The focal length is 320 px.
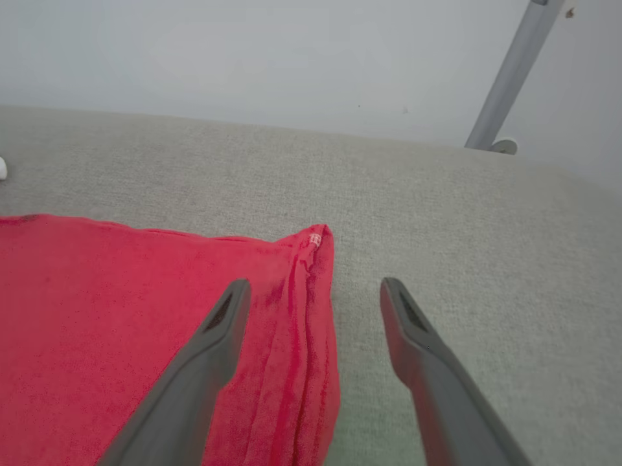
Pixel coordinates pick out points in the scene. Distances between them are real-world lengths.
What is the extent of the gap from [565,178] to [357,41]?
28.5 cm

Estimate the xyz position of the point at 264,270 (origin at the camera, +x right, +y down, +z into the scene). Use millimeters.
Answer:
(-28, 23, 193)

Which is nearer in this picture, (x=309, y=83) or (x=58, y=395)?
(x=58, y=395)

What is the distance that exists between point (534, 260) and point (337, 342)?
6.31 inches

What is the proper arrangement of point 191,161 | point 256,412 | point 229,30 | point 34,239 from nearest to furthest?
1. point 256,412
2. point 34,239
3. point 191,161
4. point 229,30

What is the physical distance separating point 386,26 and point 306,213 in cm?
29.6

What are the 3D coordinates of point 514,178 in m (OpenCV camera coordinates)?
(0.193, -0.052, 0.298)

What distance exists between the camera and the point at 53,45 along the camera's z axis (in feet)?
1.385

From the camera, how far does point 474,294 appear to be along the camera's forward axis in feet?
0.664

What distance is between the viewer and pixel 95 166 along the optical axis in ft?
0.883

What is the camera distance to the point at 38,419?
0.468 feet

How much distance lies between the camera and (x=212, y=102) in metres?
0.473

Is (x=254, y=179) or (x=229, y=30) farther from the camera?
(x=229, y=30)

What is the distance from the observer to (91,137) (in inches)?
11.87

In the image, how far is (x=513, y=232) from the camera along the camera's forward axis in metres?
0.245

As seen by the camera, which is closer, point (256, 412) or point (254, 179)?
point (256, 412)

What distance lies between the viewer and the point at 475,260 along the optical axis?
0.222 metres

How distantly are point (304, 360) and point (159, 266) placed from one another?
0.354 feet

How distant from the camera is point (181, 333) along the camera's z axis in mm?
170

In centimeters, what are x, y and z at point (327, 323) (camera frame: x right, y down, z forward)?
(0.9, 5.0, 17.2)

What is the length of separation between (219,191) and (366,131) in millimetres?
312

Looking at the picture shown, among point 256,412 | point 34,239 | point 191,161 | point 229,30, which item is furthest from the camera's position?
point 229,30

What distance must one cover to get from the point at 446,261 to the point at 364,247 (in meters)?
0.057
